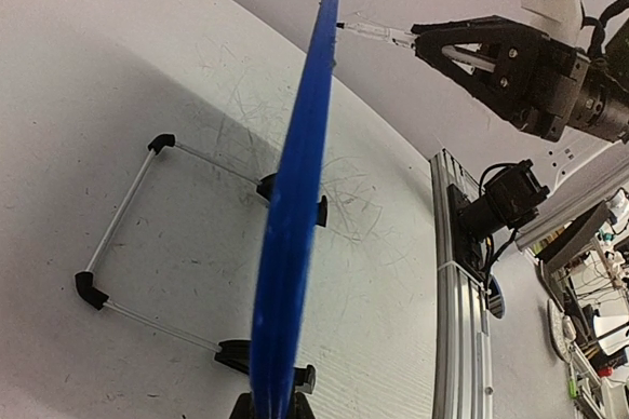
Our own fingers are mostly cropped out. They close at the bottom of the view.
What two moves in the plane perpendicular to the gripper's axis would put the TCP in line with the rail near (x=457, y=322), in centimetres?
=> Right by 22.6 centimetres / down by 20.6 centimetres.
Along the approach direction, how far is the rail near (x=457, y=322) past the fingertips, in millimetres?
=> 251 millimetres.
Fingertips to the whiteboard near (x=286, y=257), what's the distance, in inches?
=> 2.3 inches.
